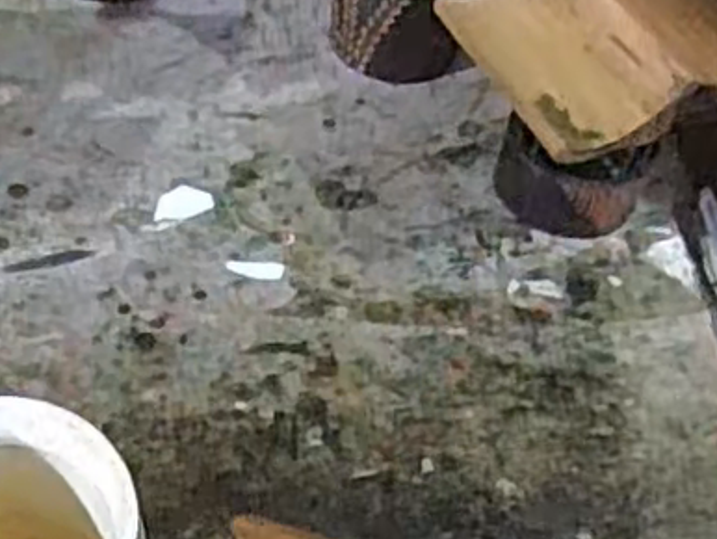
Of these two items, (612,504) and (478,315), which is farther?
(478,315)

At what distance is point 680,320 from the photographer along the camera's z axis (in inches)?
24.20

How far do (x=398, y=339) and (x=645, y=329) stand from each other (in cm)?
12.9

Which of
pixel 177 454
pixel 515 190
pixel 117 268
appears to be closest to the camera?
pixel 177 454

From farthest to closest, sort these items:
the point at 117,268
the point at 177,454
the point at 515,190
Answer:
the point at 515,190
the point at 117,268
the point at 177,454

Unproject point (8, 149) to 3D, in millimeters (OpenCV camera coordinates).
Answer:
(-195, -67, 638)

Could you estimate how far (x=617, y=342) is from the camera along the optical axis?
23.71 inches

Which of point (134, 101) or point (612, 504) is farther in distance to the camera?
point (134, 101)

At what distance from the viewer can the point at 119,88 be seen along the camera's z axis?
678 millimetres

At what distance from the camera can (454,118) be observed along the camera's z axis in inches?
27.38

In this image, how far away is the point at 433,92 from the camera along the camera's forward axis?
0.715m

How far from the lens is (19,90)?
0.668 m

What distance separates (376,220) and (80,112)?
183 mm

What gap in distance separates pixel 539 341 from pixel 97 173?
25.4cm

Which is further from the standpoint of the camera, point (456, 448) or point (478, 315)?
point (478, 315)

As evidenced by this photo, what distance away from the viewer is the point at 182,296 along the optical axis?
23.07 inches

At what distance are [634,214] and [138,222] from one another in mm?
275

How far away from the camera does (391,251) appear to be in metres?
0.622

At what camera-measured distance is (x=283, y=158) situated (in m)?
0.661

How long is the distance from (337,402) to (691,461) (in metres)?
0.170

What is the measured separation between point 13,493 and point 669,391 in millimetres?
321

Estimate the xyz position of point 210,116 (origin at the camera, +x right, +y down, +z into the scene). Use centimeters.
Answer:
(-8.6, -8.9, 67.3)

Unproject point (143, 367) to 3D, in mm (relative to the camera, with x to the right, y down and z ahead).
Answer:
(-104, 47, 558)
